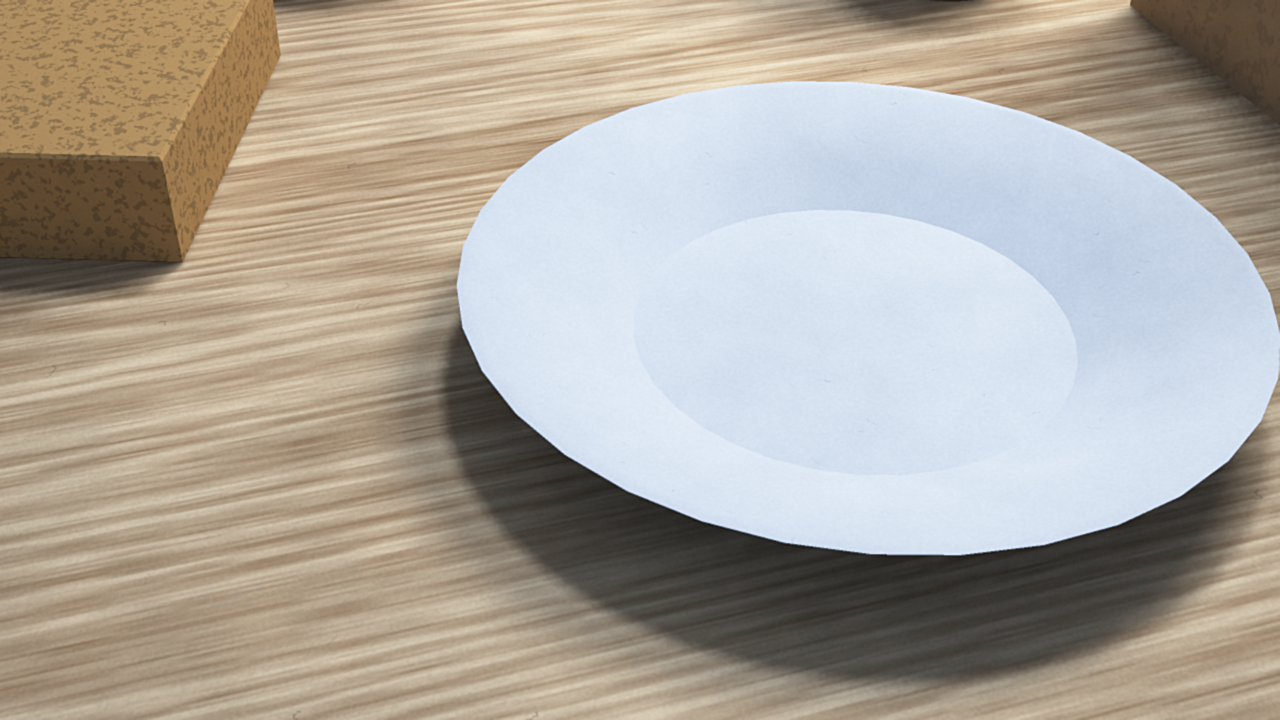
* **pixel (747, 22) distance from lens:** 459 mm
* **Euclidean the plate located at (868, 318)–pixel (1246, 243):** 102 mm
* **the plate located at (868, 318) z distance from camera:** 334 mm
* **pixel (701, 131) distance to camera:** 375 mm
* **depth reading for pixel (1246, 243):** 367 mm
